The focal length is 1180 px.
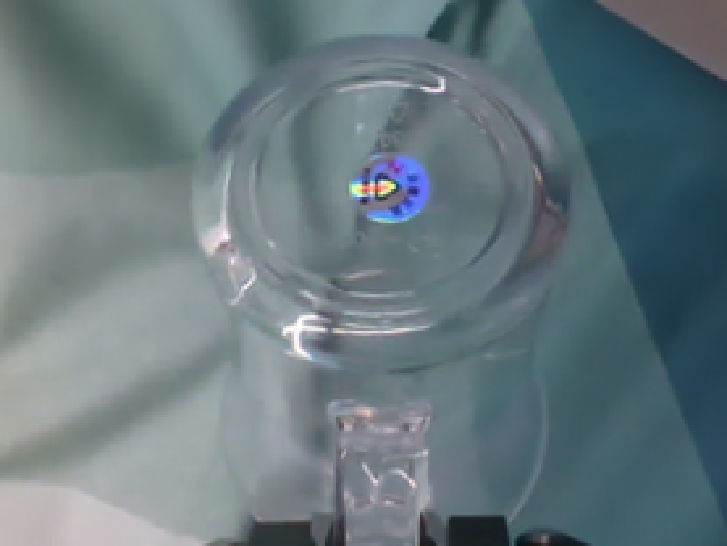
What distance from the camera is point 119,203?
333 millimetres

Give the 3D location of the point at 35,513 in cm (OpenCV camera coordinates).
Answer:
(-9.8, 7.1, 36.3)

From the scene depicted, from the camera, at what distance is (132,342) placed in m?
0.349

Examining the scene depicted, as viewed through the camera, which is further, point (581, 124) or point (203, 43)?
point (581, 124)

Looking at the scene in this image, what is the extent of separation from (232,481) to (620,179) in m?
0.147

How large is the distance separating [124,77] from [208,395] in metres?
0.098

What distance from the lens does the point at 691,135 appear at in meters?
0.350

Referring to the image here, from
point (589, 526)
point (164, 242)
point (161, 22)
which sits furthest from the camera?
point (589, 526)

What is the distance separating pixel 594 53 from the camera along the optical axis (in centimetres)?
33.6

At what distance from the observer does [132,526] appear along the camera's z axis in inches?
14.15

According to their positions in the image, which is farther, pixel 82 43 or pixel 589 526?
pixel 589 526

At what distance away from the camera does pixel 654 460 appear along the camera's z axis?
1.293 ft

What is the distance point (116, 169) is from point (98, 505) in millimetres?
103

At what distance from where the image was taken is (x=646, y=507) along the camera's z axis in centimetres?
40.1

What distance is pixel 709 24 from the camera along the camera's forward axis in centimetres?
32.6

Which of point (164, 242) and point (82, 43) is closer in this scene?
point (82, 43)

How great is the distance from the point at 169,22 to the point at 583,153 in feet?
0.413

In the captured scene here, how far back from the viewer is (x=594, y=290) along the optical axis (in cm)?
36.7

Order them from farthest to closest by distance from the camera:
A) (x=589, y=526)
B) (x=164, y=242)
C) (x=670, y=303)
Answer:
(x=589, y=526) → (x=670, y=303) → (x=164, y=242)

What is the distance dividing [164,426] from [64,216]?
0.070 meters

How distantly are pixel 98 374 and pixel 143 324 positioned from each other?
0.020 meters

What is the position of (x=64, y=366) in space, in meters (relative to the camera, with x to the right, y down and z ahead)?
(-0.087, 0.027, 0.350)

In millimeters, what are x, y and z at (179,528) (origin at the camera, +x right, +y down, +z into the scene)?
(-54, 76, 358)
